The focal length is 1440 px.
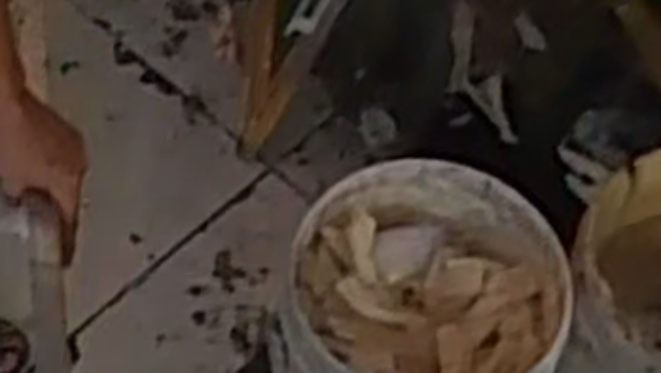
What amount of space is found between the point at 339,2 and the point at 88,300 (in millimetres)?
507

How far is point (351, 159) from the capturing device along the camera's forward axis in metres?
2.100

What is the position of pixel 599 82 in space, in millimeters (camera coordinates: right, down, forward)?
(377, -147, 2077)

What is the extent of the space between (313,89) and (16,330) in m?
0.550

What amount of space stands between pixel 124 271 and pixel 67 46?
357 mm

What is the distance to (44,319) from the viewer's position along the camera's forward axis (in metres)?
1.822

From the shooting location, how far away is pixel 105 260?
187.8 centimetres

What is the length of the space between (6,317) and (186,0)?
1.931ft

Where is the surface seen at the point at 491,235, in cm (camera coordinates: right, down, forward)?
(17.7, 5.5, 161.8)

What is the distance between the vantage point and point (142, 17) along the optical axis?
2.106 metres

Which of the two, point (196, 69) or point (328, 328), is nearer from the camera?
point (328, 328)

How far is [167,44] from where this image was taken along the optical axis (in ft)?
6.679

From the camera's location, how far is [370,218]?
1.597m

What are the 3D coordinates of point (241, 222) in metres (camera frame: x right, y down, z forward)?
(-0.120, 0.048, 1.936)

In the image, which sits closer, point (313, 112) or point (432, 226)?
point (432, 226)

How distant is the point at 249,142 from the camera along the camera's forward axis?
1.997m

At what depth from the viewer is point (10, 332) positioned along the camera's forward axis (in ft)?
5.924

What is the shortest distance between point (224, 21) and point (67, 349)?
565 millimetres

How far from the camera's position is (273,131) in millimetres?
2008

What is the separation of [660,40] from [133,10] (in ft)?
2.445
